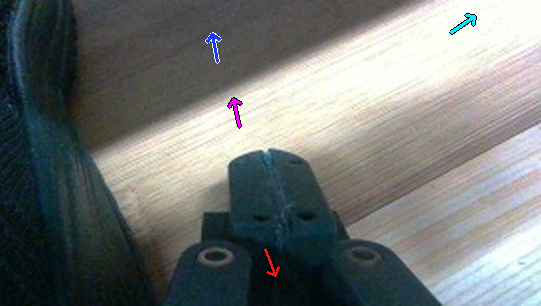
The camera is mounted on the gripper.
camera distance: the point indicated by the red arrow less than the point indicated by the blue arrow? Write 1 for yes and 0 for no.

1

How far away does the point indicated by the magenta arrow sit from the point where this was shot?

5.4 inches

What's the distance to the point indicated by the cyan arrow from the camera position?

5.9 inches

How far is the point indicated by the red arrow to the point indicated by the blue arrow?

4.1 inches

